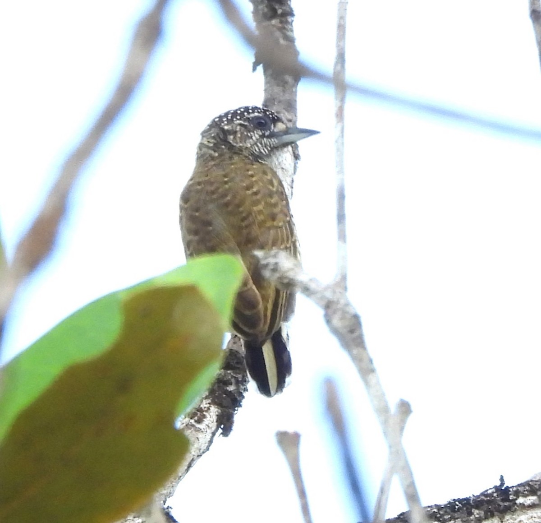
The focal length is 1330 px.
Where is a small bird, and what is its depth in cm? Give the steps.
Pixel: (245, 227)
Edge pixels: (232, 112), (267, 395)
Apparent size = sqrt((267 - 232)^2 + (395 - 112)^2) = 285 px
True size: about 8.6 cm
Distance from the camera = focal length * true size / apparent size = 1330 * 8.6 / 285 = 40.1 cm
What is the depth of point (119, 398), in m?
0.204
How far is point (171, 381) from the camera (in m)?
0.205
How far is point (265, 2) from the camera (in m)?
0.414
